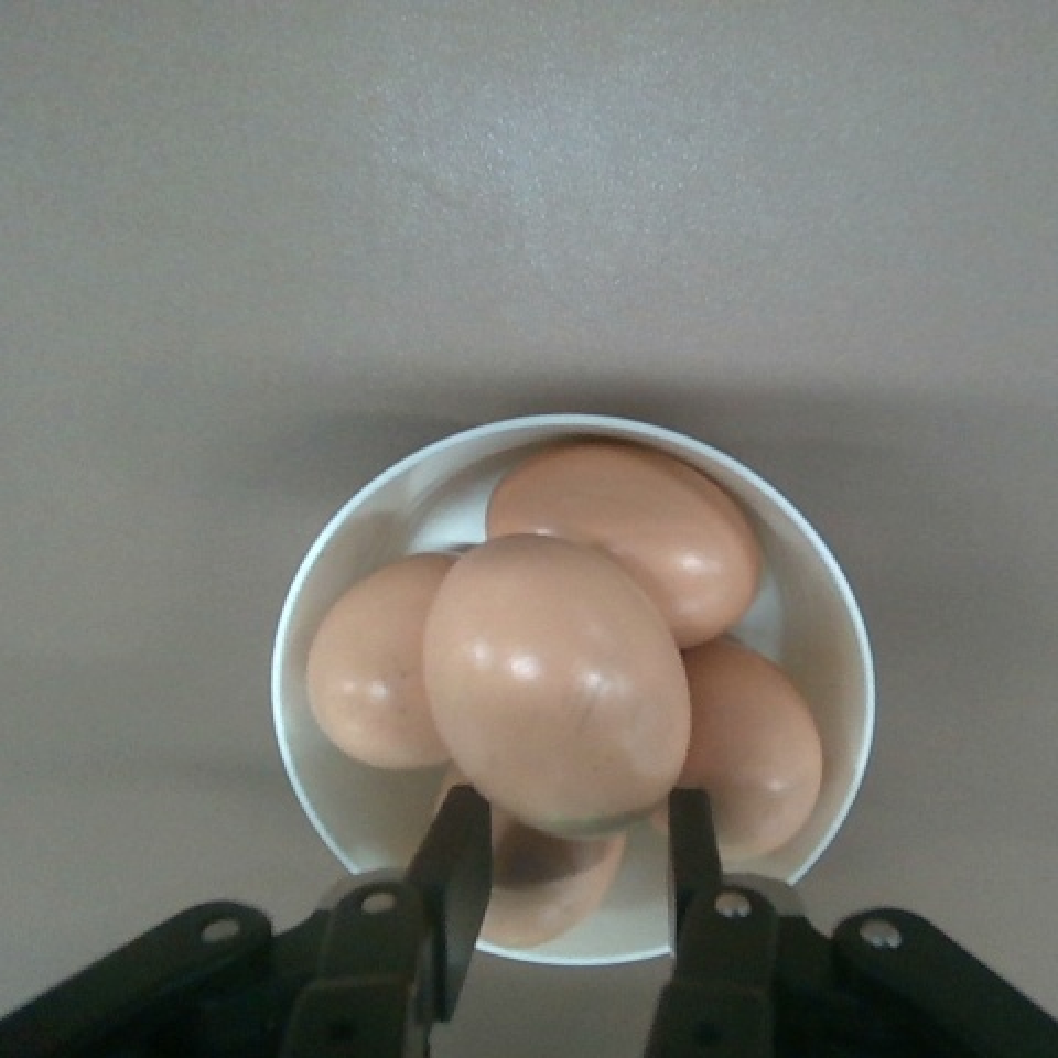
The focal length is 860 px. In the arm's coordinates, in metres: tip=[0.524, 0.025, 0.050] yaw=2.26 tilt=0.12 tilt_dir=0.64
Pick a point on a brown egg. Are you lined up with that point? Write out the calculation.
Brown egg: at (631, 501)
Going straight down, the gripper lands at: (584, 842)
Gap right in the picture ≈ 0.009 m
Gap up in the picture ≈ 0.065 m
Picture right, in the arm's axes = (cos(yaw), sin(yaw)) = (cos(2.26), sin(2.26)) = (-0.636, 0.772)
Picture up, in the arm's axes = (-sin(yaw), cos(yaw)) = (-0.772, -0.636)
Move = gap right × picture right + gap up × picture up = 0.009 × (-0.636, 0.772) + 0.065 × (-0.772, -0.636) = (-0.056, -0.034) m
Goal = tip + move = (0.524, 0.025) + (-0.056, -0.034) = (0.468, -0.009) m
Length of the move = √((-0.056)² + (-0.034)²) = 0.066 m
Lined up (within 0.02 m)? 0.066 ≥ 0.02, so no
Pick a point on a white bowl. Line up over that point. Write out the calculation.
White bowl: at (426, 505)
Going straight down, the gripper lands at: (584, 842)
Gap right in the picture ≈ -0.033 m
Gap up in the picture ≈ 0.060 m
Picture right, in the arm's axes = (cos(yaw), sin(yaw)) = (cos(2.26), sin(2.26)) = (-0.636, 0.772)
Picture up, in the arm's axes = (-sin(yaw), cos(yaw)) = (-0.772, -0.636)
Move = gap right × picture right + gap up × picture up = -0.033 × (-0.636, 0.772) + 0.060 × (-0.772, -0.636) = (-0.025, -0.064) m
Goal = tip + move = (0.524, 0.025) + (-0.025, -0.064) = (0.499, -0.039) m
Length of the move = √((-0.025)² + (-0.064)²) = 0.069 m
Lined up before moving (within 0.02 m)? 0.069 ≥ 0.02, so no
